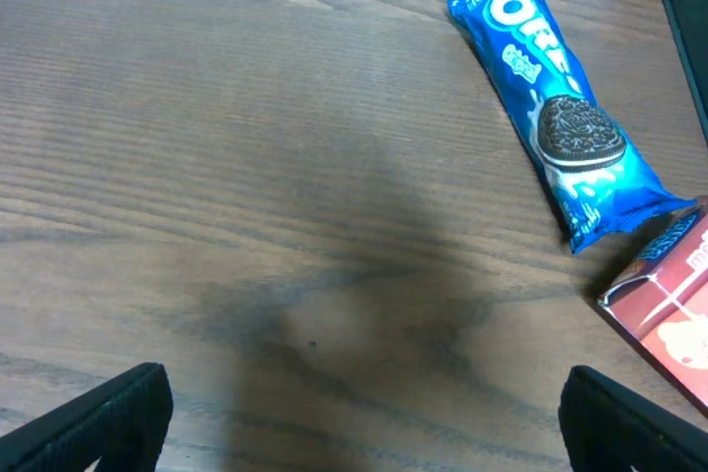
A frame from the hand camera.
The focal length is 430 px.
How far to go forward till I'm level with the red snack box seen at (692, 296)? I need it in mm.

76

How far to go forward till I'm level with the glossy blue packet? I need it in mm.

116

Using the camera on my hand, how far up or down is the glossy blue packet from where I point? I need it in mm. Count down as positive.

-5

Left/right offset of the glossy blue packet with respect to the end effector? I need it in mm. Count right as positive.

+115

What's the sideways correction so the jaws line up with the red snack box? I need it in mm. Use signs: + is right.

+138

